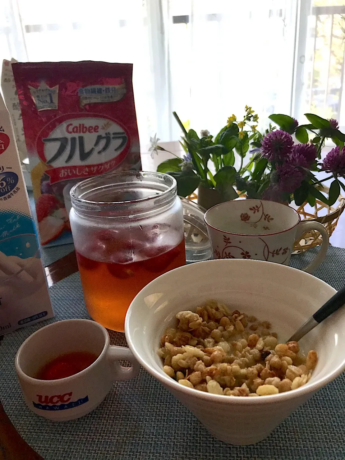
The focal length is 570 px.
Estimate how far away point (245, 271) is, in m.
0.510
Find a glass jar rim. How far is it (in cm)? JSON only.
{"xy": [123, 205], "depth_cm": 52.8}
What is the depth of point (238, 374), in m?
0.444
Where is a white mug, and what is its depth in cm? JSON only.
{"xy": [260, 231], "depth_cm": 62.9}
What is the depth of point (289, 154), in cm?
59.7
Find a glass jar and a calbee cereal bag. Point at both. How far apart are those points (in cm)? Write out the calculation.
Glass jar: at (124, 238), depth ≈ 55.3 cm
Calbee cereal bag: at (74, 131), depth ≈ 69.0 cm
Offset in the image plane ≈ 14.8 cm
Depth offset = 69.0 − 55.3 = 13.7 cm
Total distance = √(offset in the image plane² + depth offset²) = √(14.8² + 13.7²) = 20.2 cm
